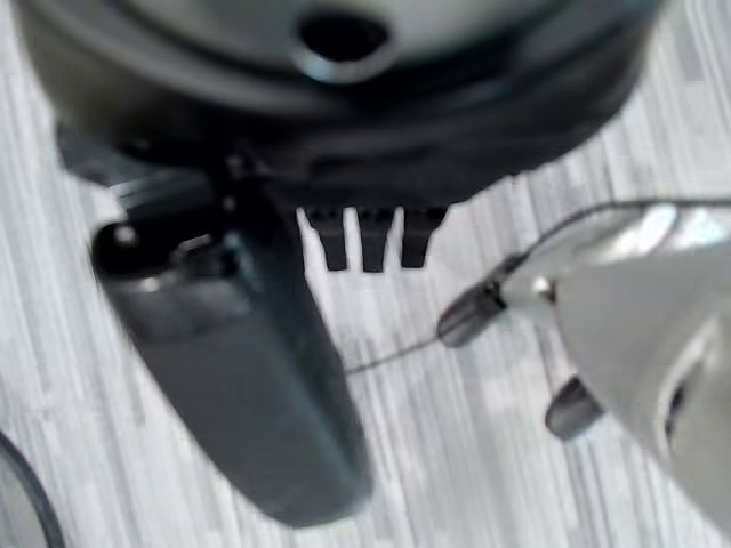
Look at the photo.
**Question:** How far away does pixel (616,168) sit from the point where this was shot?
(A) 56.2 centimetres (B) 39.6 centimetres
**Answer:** A

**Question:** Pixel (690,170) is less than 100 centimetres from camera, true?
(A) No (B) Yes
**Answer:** B

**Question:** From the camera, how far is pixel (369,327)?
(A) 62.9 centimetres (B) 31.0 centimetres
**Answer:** A

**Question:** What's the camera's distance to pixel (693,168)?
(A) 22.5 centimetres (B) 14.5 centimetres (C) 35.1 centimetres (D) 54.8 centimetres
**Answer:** D

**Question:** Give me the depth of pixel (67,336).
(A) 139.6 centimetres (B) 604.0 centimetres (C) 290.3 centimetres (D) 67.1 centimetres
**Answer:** D

